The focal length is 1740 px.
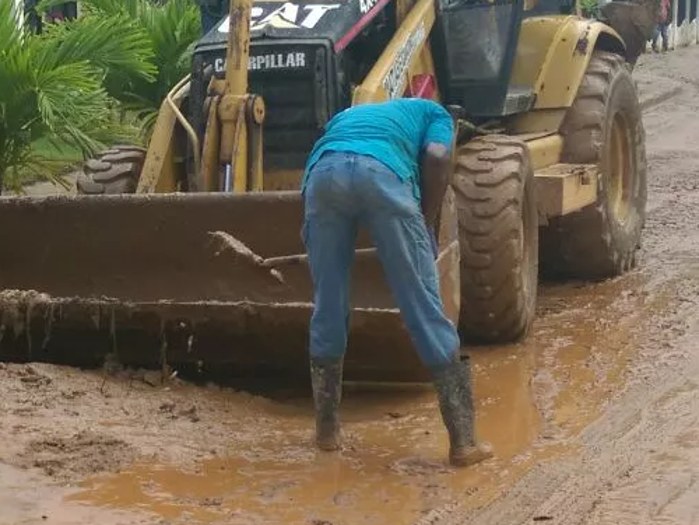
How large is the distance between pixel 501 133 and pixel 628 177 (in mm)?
2018

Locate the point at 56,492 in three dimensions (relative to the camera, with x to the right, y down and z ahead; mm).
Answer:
(-1031, 810, 6055)

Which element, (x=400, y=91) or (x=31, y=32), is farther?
(x=31, y=32)

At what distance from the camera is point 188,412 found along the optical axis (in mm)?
7165

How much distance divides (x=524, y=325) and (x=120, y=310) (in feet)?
7.58

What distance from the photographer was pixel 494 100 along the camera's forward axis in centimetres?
948

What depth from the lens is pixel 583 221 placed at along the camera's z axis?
10.4 metres

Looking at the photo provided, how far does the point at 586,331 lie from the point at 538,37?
6.55 feet

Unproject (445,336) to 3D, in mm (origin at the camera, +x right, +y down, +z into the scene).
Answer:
(354, 280, 6669)

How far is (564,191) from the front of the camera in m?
9.37

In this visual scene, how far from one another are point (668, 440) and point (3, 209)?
3199mm

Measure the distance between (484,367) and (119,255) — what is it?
5.98ft

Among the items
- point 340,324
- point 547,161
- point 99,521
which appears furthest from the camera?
point 547,161

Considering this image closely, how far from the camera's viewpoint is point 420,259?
263 inches

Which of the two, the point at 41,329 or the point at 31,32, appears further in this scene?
the point at 31,32

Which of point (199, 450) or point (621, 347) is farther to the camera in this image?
point (621, 347)

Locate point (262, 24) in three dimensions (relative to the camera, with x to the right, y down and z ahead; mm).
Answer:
(-415, -1122, 8230)

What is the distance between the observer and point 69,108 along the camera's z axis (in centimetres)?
1060

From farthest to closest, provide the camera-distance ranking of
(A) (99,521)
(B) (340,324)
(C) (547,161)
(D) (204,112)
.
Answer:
(C) (547,161)
(D) (204,112)
(B) (340,324)
(A) (99,521)

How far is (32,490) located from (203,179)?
8.24 ft

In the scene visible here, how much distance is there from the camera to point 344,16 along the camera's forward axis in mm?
8242

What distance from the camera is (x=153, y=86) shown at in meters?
12.3

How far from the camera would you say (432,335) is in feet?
21.8
